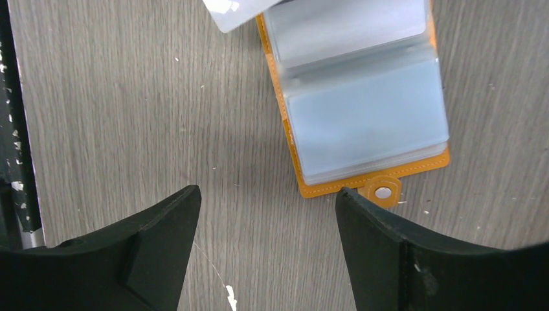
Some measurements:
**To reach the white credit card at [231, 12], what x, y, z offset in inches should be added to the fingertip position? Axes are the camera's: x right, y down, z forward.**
(-0.5, -3.0, -1.4)

